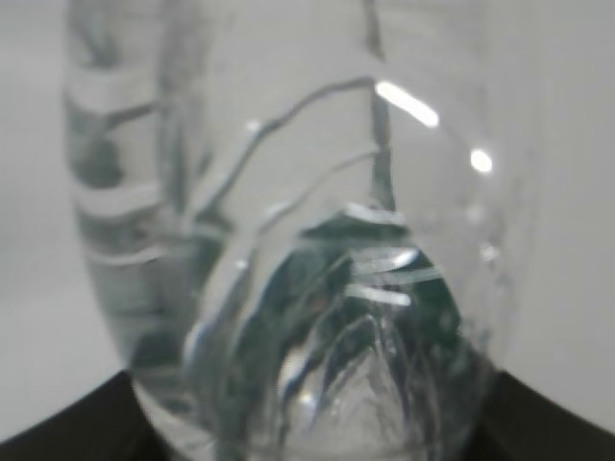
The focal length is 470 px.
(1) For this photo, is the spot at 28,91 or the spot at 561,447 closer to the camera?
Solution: The spot at 561,447.
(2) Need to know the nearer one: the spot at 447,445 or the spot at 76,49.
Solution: The spot at 447,445.
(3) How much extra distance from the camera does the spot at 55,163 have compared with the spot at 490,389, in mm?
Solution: 222mm.
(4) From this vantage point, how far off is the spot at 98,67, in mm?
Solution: 310mm.
